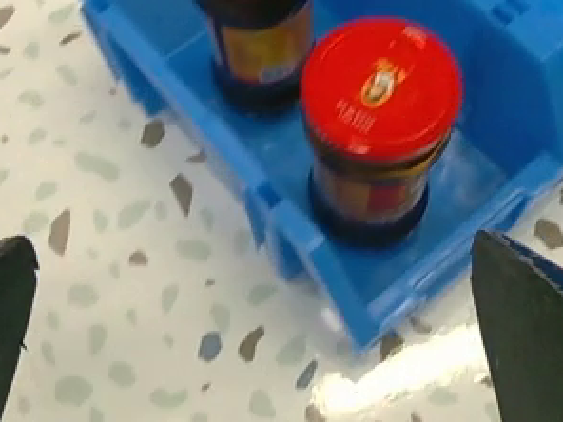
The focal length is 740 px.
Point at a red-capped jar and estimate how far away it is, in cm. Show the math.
Position in the image: (383, 80)
Edge pixels: (307, 131), (451, 131)
Span in pixels = 451 − 307 = 144 px
True span ≈ 5.8 cm
Depth = focal length × true span / span in pixels = 740 × 5.8 / 144 = 29.8 cm
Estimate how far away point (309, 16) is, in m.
0.384
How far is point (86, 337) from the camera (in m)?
0.401
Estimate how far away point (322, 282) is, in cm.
31.6
